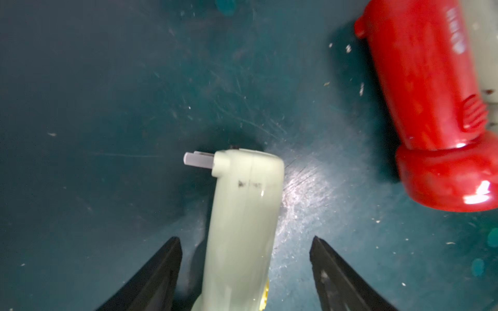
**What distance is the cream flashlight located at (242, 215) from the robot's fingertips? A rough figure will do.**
1 in

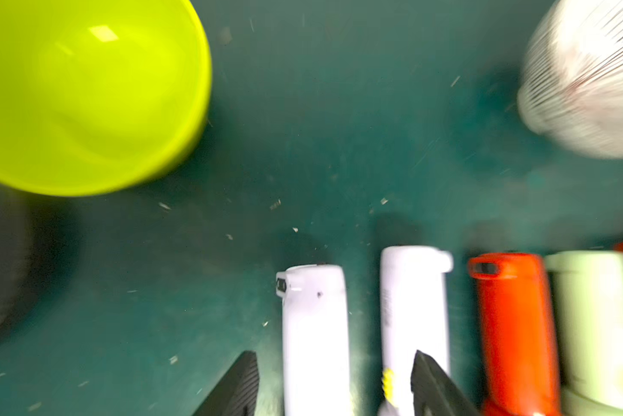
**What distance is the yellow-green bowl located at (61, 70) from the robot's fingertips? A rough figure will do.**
8 in

